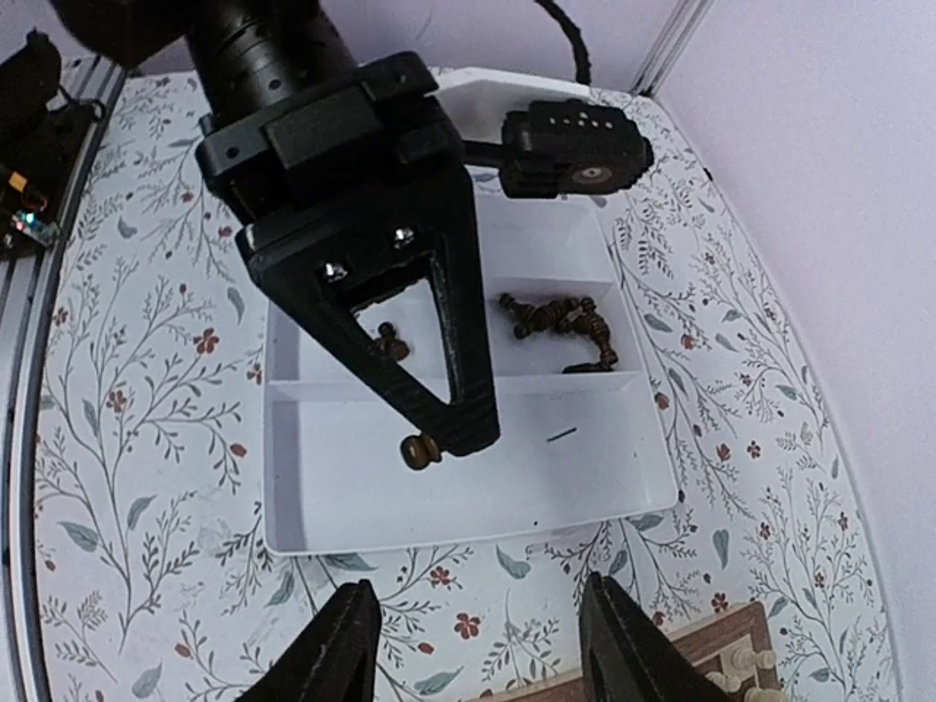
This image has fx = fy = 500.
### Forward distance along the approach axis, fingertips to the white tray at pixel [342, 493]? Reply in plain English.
16.4 cm along the approach axis.

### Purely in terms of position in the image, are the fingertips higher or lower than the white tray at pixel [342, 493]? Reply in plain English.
In the image, the fingertips appear lower than the white tray at pixel [342, 493].

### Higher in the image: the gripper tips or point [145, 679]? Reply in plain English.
In the image, the gripper tips appear higher than point [145, 679].

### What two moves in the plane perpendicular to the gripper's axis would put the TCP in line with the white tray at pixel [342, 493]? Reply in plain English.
Move 7.9 cm left and 11.8 cm down.

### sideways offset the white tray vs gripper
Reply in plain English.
Something like 7.9 cm left.

